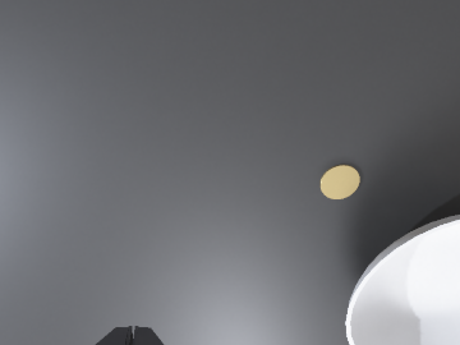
Measure how far the coin is from the gripper's fingertips.
Answer: Approx. 214 millimetres.
Measure how far the point at (97,202) is from the gripper's fingertips.
Answer: Approx. 198 millimetres.
Measure how far the point at (382,136) is from the gripper's fingertips.
Answer: Approx. 223 millimetres.
Measure how far the point at (291,45) is from the gripper's fingertips.
Answer: Approx. 194 millimetres.
